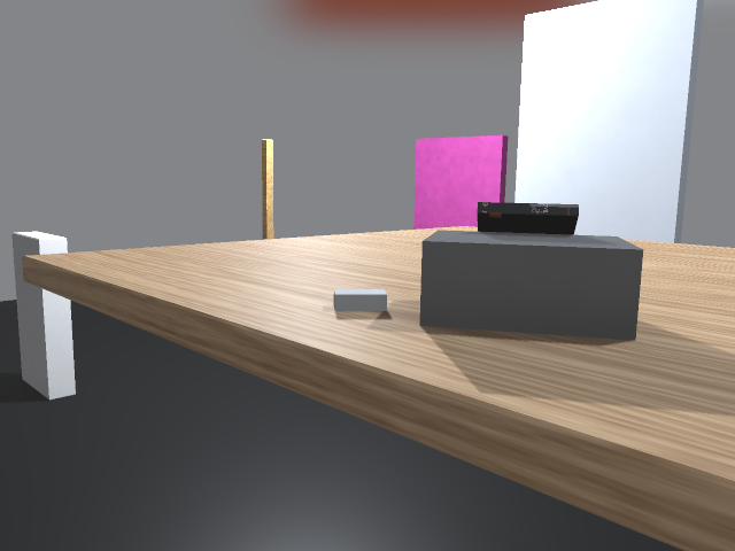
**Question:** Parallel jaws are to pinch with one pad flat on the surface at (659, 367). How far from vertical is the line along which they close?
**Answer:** 0°

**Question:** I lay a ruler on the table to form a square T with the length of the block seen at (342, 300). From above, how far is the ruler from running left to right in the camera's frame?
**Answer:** 84°

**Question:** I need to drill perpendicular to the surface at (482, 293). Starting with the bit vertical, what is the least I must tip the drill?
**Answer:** 90°

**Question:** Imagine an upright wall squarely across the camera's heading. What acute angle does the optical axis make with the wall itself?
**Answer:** 81°

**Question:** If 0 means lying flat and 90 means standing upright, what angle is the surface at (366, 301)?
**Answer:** 90°

